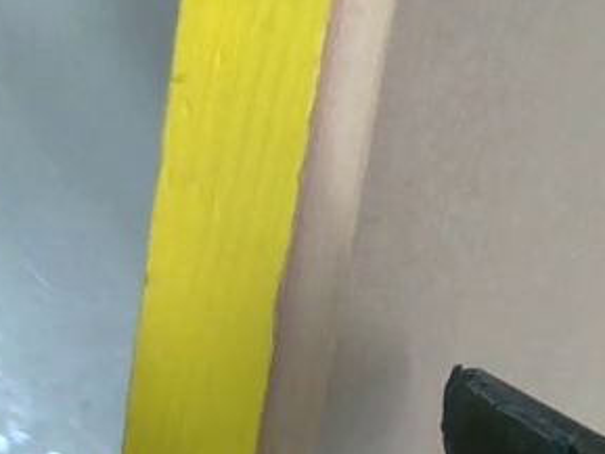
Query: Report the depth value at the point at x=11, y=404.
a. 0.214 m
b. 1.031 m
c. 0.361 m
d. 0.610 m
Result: c
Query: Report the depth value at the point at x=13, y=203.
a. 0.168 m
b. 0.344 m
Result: b
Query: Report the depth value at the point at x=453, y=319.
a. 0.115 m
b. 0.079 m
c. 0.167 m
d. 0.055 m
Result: c
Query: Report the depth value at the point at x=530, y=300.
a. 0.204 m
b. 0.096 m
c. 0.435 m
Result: a
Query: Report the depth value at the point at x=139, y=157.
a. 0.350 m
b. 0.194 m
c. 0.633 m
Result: a
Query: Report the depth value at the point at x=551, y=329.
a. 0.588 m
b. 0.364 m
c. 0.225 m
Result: c
